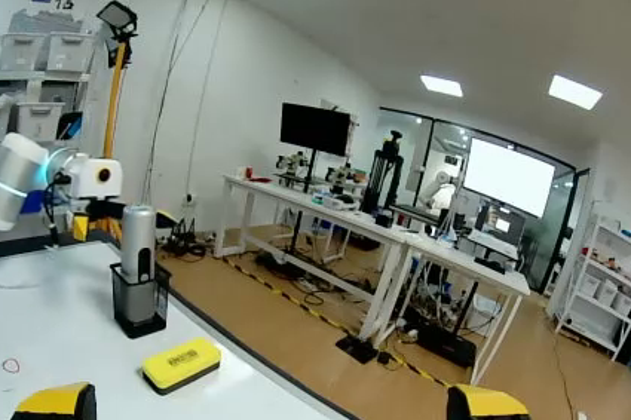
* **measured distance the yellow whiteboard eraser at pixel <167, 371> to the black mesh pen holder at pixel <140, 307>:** 12 cm
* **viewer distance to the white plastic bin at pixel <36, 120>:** 122 cm
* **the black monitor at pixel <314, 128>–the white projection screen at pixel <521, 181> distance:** 163 cm
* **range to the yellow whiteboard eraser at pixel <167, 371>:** 36 cm
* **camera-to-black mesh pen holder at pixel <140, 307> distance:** 43 cm
